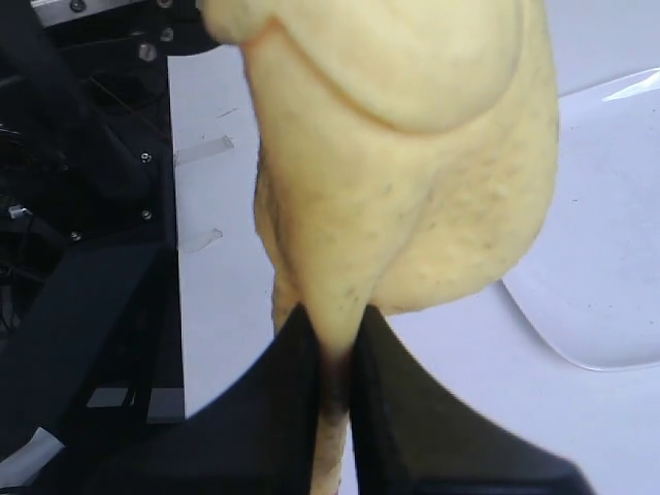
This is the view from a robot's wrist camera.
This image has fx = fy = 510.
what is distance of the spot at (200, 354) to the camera 419 millimeters.
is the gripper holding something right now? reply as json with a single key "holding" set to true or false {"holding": true}
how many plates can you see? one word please one
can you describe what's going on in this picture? a dark gripper at the bottom is pinching a soft, pale yellow item that hangs in folds close to the camera. behind it is a white surface with a white plate on the right and a couple of bits of clear tape on the left. along the left edge there's dark equipment with some bolts or screws showing.
